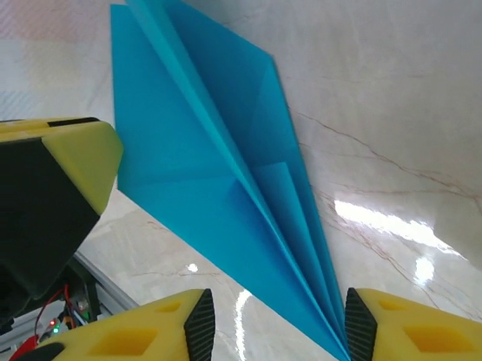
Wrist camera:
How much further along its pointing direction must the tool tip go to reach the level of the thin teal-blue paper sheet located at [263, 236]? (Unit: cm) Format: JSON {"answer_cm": 5.8}
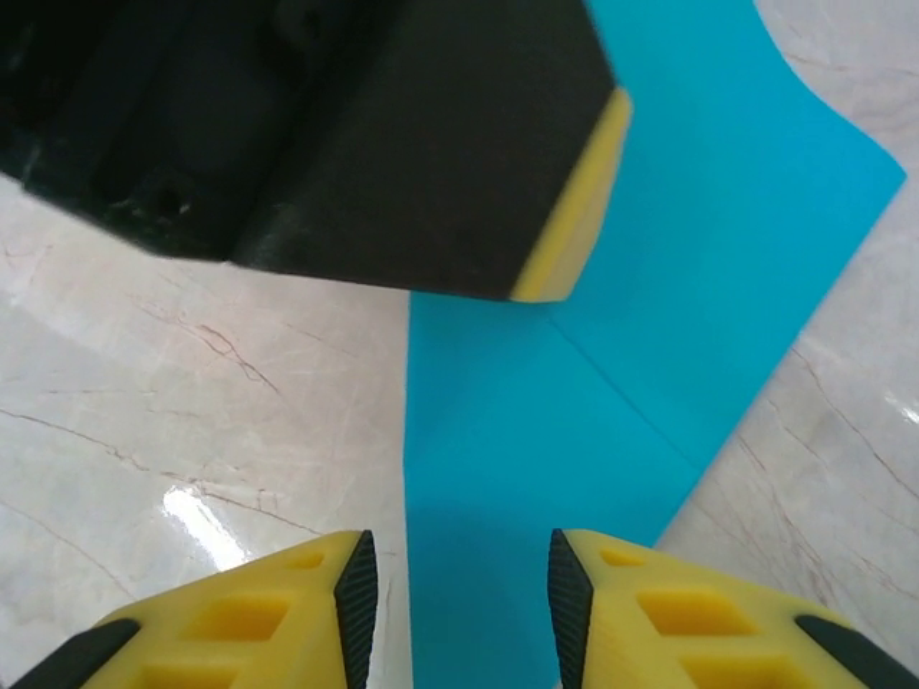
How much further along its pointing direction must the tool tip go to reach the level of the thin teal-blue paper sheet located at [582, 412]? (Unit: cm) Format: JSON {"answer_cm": 4.9}
